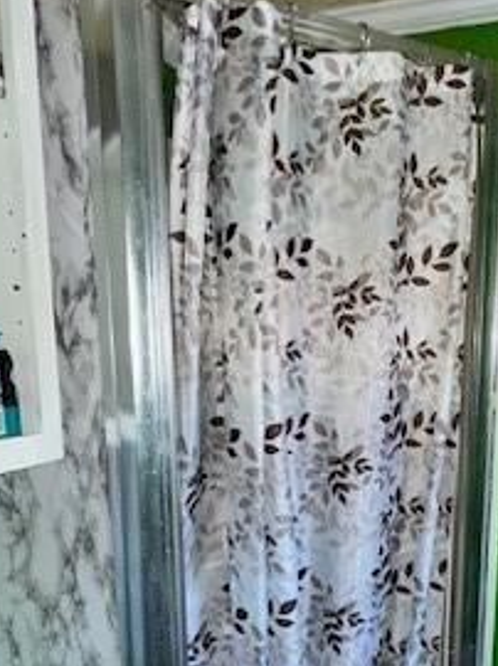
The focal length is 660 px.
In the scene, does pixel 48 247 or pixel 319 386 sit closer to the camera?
pixel 48 247

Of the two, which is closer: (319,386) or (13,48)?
(13,48)

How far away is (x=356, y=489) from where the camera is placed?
1.25 meters

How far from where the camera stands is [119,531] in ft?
3.45

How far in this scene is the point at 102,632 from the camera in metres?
1.07

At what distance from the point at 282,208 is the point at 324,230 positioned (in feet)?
0.32

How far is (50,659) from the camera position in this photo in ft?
3.67

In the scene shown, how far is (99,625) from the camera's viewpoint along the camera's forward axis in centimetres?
107

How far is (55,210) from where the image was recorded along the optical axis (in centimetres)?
112

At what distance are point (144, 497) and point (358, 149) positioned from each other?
74 centimetres

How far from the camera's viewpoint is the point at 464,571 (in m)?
1.33

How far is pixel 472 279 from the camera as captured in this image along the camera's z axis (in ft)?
4.39

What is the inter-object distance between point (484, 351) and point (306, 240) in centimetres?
45

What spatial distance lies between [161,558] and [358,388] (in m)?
0.49

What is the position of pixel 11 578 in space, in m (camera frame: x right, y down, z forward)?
(-0.42, 0.45, 1.16)

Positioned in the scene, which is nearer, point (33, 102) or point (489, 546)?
point (33, 102)

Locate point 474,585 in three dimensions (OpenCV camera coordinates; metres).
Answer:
(0.50, 0.56, 1.33)

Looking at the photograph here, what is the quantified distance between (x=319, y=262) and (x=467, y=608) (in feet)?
2.64

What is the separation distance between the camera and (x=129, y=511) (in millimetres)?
1050

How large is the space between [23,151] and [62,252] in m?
0.16

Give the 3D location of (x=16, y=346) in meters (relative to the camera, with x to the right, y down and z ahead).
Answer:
(-0.33, 0.03, 0.99)
